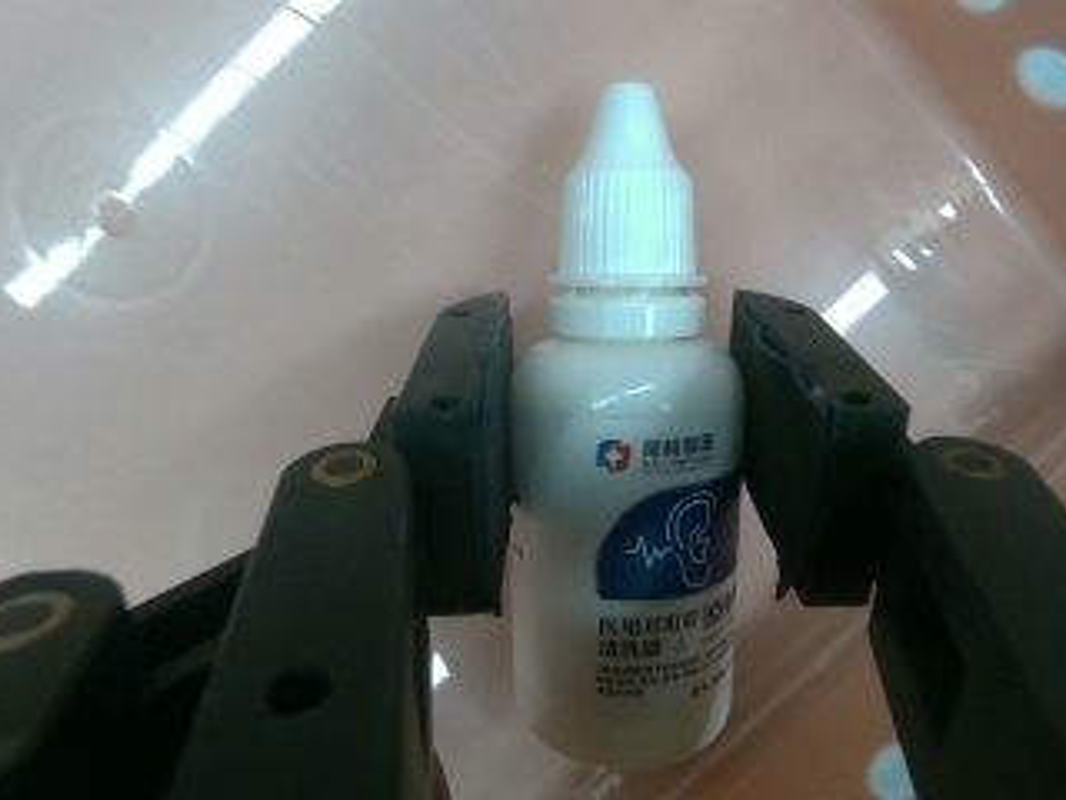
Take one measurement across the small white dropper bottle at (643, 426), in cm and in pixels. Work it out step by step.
Real span ≈ 2.7 cm
Opposite edges: (515, 421), (741, 431)
Span in pixels = sqrt((741 - 515)^2 + (431 - 421)^2) = 226 px
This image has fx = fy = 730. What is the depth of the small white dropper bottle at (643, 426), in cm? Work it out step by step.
Distance = focal length * real span / span in pixels = 730 * 2.7 / 226 = 8.7 cm
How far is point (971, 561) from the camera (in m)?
0.058
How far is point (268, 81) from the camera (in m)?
0.100
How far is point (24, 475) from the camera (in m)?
0.109
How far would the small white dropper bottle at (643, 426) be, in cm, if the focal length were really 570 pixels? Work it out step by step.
Distance = focal length * real span / span in pixels = 570 * 2.7 / 226 = 6.8 cm
